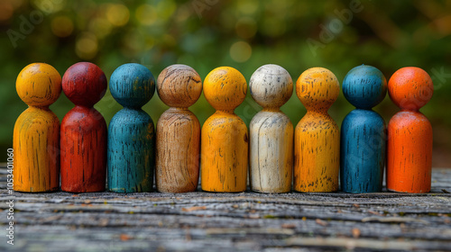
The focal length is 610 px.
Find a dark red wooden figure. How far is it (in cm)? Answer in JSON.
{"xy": [84, 130], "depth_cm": 28.3}
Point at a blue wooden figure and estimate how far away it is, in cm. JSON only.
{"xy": [131, 131], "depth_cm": 28.3}
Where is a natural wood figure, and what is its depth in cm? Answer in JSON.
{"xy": [271, 131], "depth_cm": 28.8}
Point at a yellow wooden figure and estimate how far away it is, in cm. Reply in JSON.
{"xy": [37, 130], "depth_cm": 28.2}
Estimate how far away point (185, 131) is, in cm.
28.7
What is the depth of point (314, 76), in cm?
29.1
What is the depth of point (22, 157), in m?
0.283
